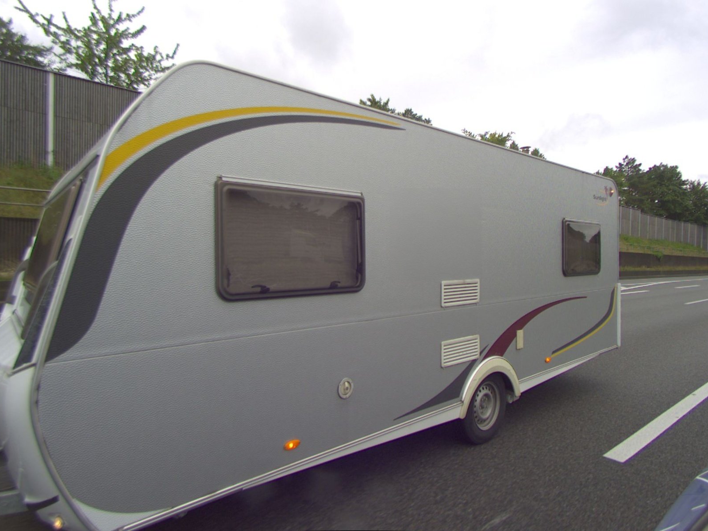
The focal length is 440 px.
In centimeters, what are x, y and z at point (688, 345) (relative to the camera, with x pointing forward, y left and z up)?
(804, -612, -142)

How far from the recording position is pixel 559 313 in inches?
175

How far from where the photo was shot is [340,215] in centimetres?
257

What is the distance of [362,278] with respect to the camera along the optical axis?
2.83m

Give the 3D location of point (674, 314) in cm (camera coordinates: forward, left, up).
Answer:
(1284, -937, -139)

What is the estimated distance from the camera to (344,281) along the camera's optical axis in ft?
8.81

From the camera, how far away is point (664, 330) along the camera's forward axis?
986 cm

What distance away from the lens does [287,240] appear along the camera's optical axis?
2331mm

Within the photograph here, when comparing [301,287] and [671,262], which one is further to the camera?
[671,262]

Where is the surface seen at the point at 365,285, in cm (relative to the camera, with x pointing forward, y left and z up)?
(276, -7, -12)

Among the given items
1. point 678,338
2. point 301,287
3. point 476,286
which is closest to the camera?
point 301,287

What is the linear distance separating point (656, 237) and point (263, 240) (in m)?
81.1

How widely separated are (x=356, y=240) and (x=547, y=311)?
7.93ft

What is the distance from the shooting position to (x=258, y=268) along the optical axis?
2.23 meters

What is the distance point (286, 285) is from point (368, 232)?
2.55 feet

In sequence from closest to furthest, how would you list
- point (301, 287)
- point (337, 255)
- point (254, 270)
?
point (254, 270), point (301, 287), point (337, 255)

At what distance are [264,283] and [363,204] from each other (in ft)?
2.93

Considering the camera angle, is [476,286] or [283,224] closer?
[283,224]

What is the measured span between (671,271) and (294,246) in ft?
220

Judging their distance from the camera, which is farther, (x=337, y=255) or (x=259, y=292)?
(x=337, y=255)

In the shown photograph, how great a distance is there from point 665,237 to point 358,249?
87.3 meters

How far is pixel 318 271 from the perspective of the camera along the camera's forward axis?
2482 millimetres

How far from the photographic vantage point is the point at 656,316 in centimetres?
1251
